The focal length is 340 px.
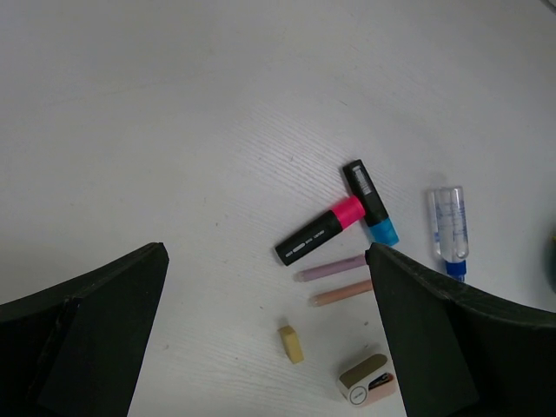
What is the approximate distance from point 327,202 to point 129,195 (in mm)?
200

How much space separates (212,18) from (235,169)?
15.0 centimetres

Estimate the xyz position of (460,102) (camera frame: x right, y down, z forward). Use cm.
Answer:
(22.6, -13.9, 42.5)

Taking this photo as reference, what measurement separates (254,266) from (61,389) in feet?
0.901

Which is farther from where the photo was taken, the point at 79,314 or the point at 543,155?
the point at 543,155

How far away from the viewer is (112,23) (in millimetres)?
307

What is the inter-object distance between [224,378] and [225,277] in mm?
105

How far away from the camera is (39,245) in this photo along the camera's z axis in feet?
0.968

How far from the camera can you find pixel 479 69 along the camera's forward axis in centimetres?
43.2

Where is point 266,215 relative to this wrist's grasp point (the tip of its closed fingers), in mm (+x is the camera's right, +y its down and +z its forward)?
(-9, -15, 205)

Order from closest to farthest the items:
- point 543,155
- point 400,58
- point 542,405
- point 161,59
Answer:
1. point 542,405
2. point 161,59
3. point 400,58
4. point 543,155

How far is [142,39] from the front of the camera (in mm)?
314

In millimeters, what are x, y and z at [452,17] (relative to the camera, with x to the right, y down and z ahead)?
(213, -243, 418)

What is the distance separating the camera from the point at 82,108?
0.301 meters

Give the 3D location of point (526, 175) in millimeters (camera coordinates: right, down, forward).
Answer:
(337, -51, 461)

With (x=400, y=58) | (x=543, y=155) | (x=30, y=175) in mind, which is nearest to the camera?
(x=30, y=175)

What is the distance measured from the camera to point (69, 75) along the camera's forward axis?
0.977ft

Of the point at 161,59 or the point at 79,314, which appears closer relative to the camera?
the point at 79,314

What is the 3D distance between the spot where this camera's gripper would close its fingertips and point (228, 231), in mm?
200

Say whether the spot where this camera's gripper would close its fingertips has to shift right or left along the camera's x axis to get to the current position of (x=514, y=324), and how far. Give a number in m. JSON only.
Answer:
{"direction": "right", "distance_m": 0.047}

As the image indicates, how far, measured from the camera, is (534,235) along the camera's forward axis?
469 millimetres

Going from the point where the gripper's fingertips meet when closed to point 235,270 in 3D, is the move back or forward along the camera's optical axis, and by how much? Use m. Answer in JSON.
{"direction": "forward", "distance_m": 0.197}

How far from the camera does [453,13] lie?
0.419 meters

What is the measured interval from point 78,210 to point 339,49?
31.3 cm

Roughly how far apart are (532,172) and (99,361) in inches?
21.81

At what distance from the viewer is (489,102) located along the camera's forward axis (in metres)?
0.439

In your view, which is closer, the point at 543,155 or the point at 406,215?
the point at 406,215
